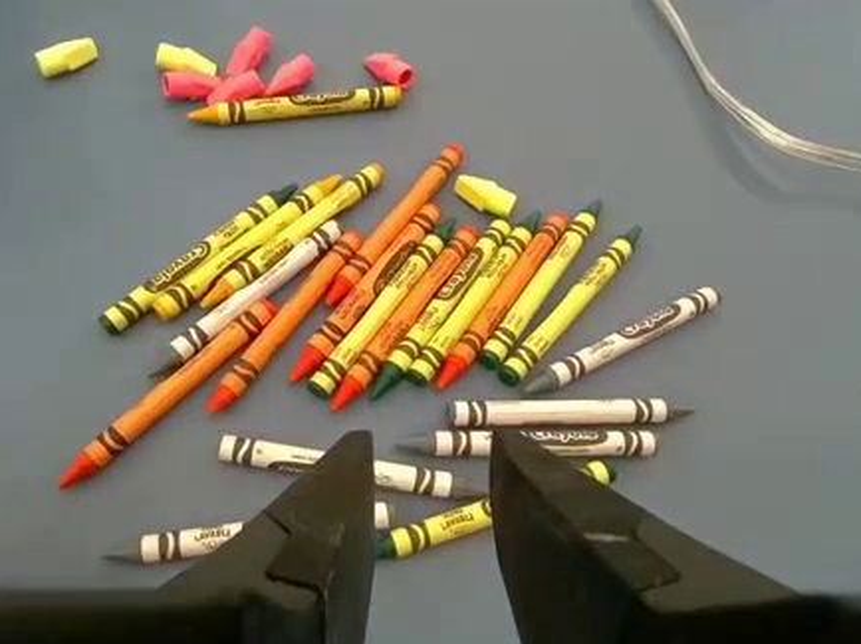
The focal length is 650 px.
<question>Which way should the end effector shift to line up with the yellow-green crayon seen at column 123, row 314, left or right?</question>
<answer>Pretty sure it's left.</answer>
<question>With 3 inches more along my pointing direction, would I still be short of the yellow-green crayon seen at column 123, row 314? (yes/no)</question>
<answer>Yes.</answer>
